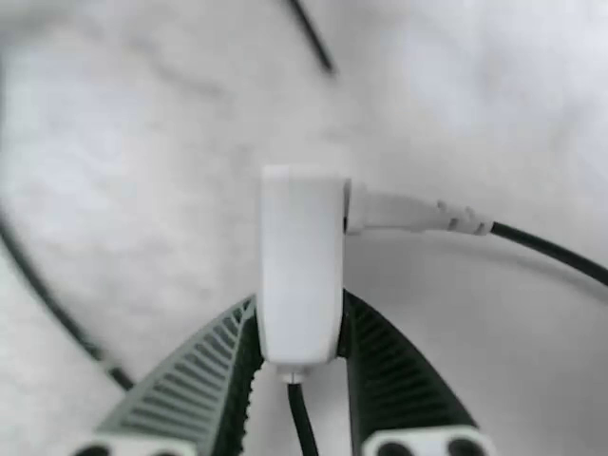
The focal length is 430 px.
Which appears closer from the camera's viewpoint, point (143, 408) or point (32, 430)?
point (143, 408)

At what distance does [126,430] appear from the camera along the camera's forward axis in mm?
83

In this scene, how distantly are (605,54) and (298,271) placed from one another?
11.9 cm

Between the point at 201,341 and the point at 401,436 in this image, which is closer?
the point at 401,436

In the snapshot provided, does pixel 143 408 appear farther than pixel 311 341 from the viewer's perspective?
No

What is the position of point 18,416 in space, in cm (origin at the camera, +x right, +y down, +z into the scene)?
(-11.9, 8.3, 18.6)

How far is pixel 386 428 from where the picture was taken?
0.083 meters

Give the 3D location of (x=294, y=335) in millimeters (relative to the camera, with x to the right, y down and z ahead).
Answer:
(0, 29, 109)

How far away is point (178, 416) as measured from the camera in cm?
8.5

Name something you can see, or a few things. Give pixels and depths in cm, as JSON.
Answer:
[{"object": "white socket block", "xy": [302, 267], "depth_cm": 10.9}]

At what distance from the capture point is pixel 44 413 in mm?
184

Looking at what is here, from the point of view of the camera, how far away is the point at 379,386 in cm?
9.3

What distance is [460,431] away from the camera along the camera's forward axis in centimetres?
8.0

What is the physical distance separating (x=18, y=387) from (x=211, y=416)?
5.67 inches

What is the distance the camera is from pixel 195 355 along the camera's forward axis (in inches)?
3.96

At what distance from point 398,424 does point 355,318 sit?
0.111 feet

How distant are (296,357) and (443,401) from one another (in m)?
0.036

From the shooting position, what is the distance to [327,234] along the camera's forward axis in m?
0.109
